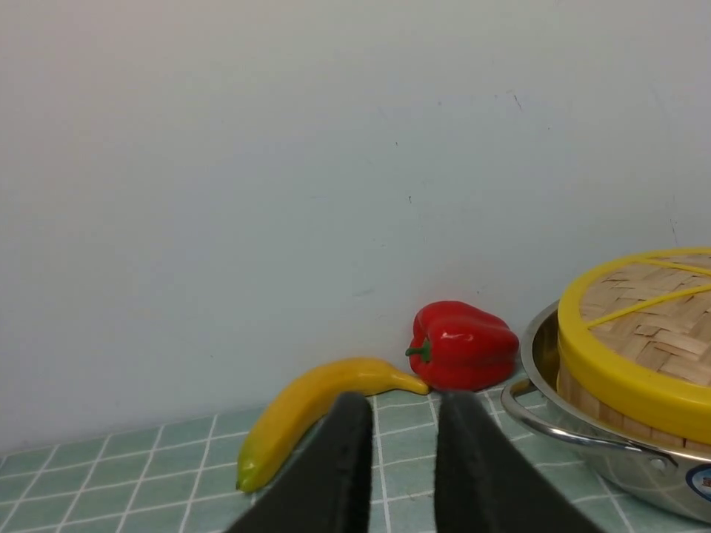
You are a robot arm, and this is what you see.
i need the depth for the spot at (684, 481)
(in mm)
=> about 337 millimeters
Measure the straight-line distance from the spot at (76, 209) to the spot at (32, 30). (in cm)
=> about 12.9 centimeters
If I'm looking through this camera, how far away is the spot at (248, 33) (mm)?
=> about 484 millimeters
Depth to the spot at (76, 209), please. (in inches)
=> about 20.6 inches
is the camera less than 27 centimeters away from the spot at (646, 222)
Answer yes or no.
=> no
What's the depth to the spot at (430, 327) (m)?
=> about 0.536 meters
